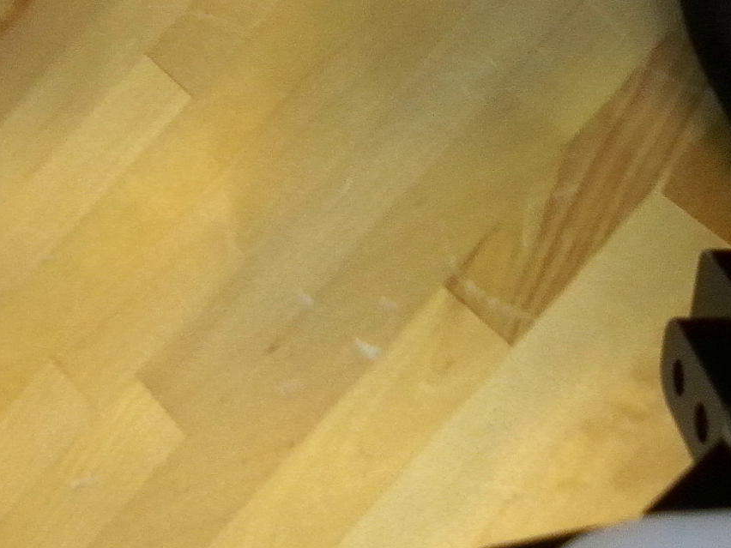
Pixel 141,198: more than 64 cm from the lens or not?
no
